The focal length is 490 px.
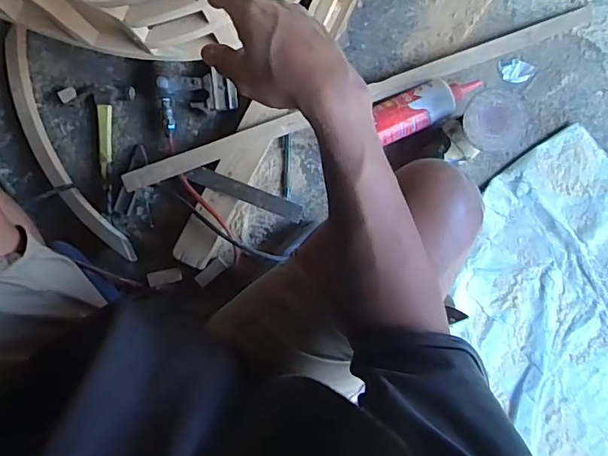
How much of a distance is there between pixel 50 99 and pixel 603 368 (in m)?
1.069

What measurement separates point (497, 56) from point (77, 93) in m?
0.705

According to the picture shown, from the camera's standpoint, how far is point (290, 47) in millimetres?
363

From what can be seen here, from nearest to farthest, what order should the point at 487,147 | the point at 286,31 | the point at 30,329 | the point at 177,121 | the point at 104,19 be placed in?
the point at 286,31 < the point at 30,329 < the point at 104,19 < the point at 487,147 < the point at 177,121

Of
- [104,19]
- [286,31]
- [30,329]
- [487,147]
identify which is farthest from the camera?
[487,147]

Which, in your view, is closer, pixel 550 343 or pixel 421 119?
pixel 421 119

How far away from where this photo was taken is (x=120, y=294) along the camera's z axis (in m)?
0.815

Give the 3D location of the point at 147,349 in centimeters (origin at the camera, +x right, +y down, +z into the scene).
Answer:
(-13.2, 10.2, 41.3)

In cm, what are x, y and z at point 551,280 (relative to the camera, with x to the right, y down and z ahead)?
(44.1, 9.3, 88.1)

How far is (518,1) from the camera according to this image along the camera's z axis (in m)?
0.845

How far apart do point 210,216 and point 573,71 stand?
67.5 cm

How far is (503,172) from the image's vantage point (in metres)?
0.864

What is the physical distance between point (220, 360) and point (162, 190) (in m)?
0.443

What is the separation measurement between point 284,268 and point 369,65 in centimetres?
45.5

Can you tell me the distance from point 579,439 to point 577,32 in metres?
0.734

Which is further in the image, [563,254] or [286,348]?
[563,254]

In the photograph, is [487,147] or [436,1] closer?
[487,147]

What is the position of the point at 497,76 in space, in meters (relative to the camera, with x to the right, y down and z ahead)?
(0.333, -0.262, 0.852)

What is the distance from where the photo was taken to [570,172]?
0.867m

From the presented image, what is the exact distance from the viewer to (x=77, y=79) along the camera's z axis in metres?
0.807

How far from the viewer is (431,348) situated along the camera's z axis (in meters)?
0.386

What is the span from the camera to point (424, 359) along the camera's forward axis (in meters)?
0.375

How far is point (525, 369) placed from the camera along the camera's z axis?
89.2cm
